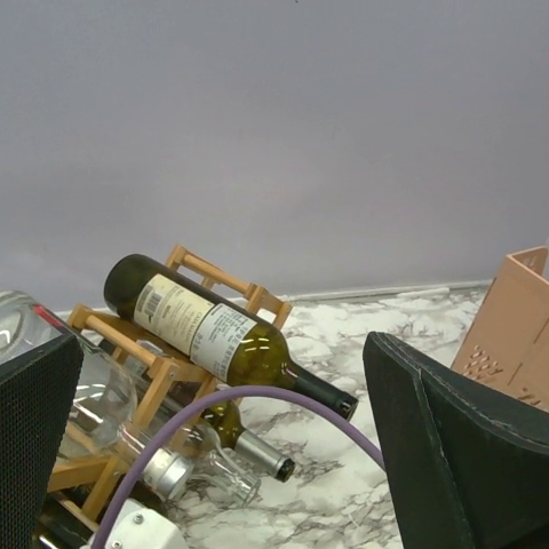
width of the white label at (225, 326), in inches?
1.7 in
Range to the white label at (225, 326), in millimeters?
479 mm
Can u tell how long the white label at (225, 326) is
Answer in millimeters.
62 mm
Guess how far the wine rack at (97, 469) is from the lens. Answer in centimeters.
44.0 cm
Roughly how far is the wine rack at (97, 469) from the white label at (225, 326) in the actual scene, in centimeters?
17.2 cm
